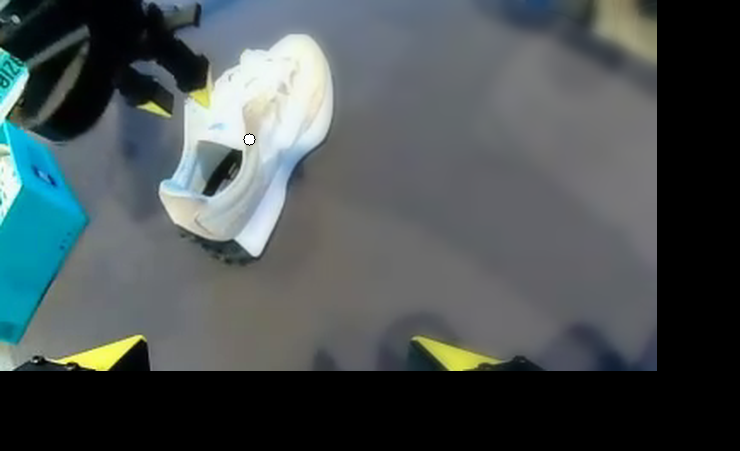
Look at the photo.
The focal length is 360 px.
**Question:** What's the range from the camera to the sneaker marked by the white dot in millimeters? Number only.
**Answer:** 330

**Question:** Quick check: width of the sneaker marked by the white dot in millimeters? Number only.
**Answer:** 138

